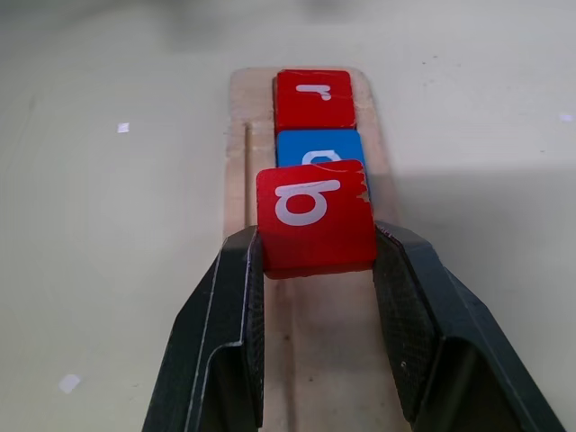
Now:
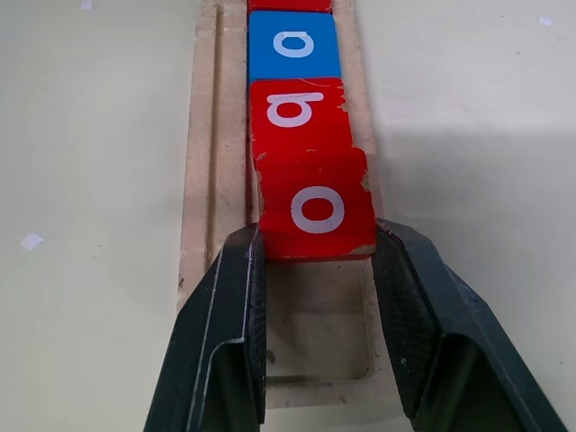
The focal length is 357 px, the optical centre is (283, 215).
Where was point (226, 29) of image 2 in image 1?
[255, 148]
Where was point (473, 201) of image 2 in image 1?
[517, 319]
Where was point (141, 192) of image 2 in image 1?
hidden
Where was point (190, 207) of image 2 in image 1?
hidden
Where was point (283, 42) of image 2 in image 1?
[311, 161]
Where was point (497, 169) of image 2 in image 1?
[537, 281]
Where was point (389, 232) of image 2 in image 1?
on the gripper
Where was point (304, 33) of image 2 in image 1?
[331, 152]
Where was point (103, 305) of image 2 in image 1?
out of view
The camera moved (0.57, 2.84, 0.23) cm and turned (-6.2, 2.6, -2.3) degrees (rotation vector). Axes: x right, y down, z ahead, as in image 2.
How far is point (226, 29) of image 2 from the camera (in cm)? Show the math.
Same point in image 1: (255, 148)
Lens distortion: small
Corrected for the turn = (255, 148) rotated by (6.2, -2.6, 2.3) degrees = (241, 105)
Shift in y = 105 - 29 = 76 px
Pixels from centre = 105 - 215 = -110 px
Depth = (focal length * move down - pixels from centre * move ahead) / shift = (357 * 2.84 - (-110) * 0.23) / 76 = (1013.88 - (-25.3)) / 76 = 1039.18 / 76 = 13.7 cm
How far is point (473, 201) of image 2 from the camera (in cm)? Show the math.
Same point in image 1: (517, 319)
Lens distortion: small
Corrected for the turn = (517, 319) rotated by (6.2, -2.6, 2.3) degrees = (486, 284)
Shift in y = 284 - 201 = 83 px
Pixels from centre = 284 - 215 = 69 px
Depth = (focal length * move down - pixels from centre * move ahead) / shift = (357 * 2.84 - 69 * 0.23) / 83 = (1013.88 - 15.87) / 83 = 998.01 / 83 = 12.0 cm
